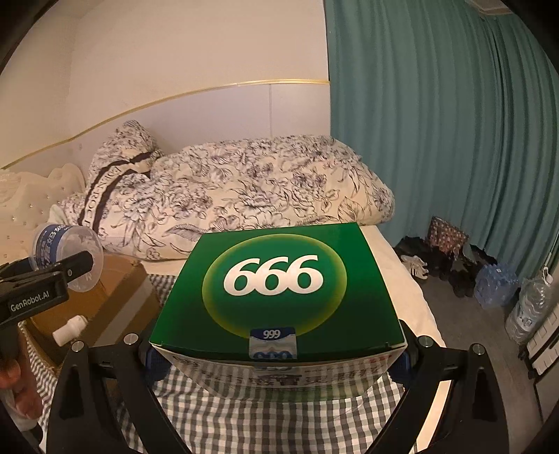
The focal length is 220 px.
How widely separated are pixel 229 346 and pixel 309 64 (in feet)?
4.297

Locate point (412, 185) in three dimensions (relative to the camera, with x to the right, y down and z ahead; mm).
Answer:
(939, -350, 1291)

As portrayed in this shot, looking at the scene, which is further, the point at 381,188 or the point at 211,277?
the point at 381,188

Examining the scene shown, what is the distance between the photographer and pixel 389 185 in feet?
4.256

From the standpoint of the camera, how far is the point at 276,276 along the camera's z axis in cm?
9.4

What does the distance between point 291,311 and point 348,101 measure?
1325 millimetres

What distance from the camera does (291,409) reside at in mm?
241

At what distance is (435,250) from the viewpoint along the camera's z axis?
1.337 meters

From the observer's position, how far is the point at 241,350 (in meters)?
0.066

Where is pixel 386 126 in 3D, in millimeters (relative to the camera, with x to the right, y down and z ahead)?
(667, -672, 1100)

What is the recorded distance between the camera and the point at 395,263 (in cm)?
50.5

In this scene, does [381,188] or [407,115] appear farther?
[407,115]

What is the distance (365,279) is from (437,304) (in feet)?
4.797

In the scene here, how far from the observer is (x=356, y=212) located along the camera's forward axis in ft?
2.050

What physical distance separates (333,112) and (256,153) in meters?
0.652

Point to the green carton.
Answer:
(275, 290)

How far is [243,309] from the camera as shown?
3.19 inches

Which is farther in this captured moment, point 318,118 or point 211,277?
point 318,118
